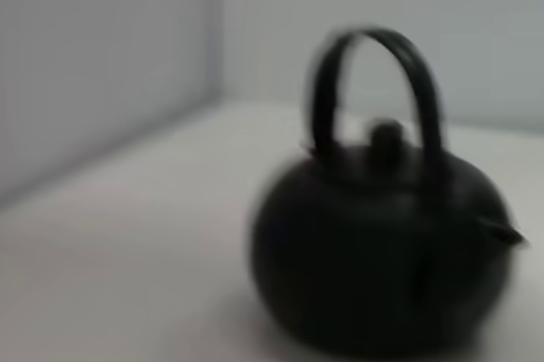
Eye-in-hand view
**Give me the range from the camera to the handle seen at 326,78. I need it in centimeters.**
about 45.4 cm

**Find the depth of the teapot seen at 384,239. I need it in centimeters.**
about 42.8 cm

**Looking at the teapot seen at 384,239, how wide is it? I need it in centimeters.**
about 10.9 cm

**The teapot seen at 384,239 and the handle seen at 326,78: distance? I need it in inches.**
about 3.1 in

